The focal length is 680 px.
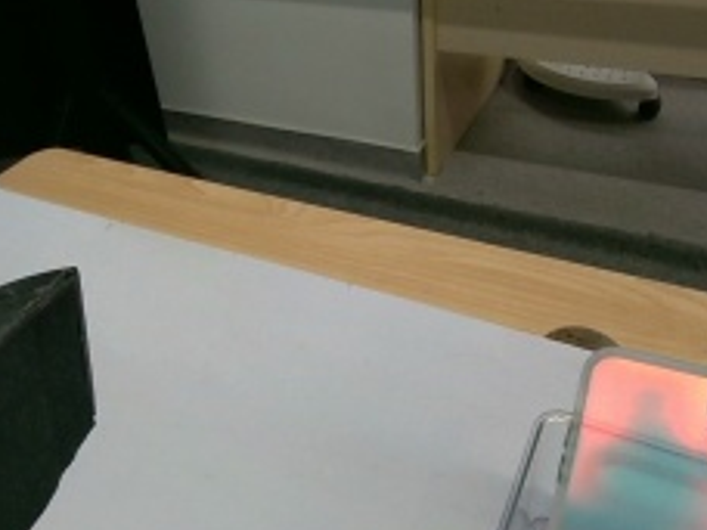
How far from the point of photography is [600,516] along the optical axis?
247 millimetres

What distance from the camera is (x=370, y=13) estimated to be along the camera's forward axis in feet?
4.682

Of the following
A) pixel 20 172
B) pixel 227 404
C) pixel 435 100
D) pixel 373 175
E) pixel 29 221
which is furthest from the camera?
pixel 373 175

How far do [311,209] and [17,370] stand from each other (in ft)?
1.575

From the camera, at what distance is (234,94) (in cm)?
174.4

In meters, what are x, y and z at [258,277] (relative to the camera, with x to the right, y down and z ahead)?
(-0.065, 0.008, 0.459)

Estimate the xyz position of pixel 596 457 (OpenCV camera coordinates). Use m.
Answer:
(0.090, 0.071, 0.252)

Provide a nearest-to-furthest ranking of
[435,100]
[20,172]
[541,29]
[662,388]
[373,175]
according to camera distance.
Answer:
[662,388]
[20,172]
[541,29]
[435,100]
[373,175]

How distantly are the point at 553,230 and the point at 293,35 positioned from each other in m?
0.736

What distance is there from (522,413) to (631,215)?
123.8 cm

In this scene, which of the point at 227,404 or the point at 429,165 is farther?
the point at 429,165

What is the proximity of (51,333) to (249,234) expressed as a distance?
17.83 inches

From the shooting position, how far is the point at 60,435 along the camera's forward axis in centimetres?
8.4

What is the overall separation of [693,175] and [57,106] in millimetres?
1459

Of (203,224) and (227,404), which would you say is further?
(203,224)

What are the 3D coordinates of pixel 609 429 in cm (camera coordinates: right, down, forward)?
(9.5, 6.1, 25.3)

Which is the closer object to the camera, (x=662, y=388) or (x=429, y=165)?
(x=662, y=388)

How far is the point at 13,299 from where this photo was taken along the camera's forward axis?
0.079 meters

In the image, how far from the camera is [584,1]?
125.6 centimetres

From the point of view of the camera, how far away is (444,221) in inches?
59.36

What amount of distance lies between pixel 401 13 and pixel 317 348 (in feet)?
3.793

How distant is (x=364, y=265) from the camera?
0.491 meters

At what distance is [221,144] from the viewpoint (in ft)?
5.992
